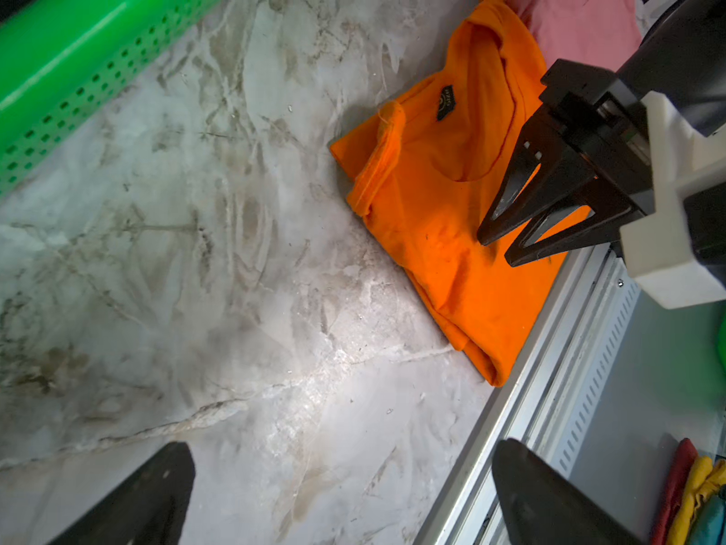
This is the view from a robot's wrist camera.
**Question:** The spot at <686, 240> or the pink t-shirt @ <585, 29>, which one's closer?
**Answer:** The spot at <686, 240>

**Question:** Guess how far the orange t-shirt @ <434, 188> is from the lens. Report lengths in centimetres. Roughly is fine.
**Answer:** 23 centimetres

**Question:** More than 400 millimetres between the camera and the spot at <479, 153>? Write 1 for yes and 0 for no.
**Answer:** 0

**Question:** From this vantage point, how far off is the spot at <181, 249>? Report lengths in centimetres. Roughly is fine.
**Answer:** 16 centimetres

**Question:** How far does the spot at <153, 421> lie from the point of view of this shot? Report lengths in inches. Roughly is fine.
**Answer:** 6 inches

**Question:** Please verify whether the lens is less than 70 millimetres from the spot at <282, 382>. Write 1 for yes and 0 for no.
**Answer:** 0

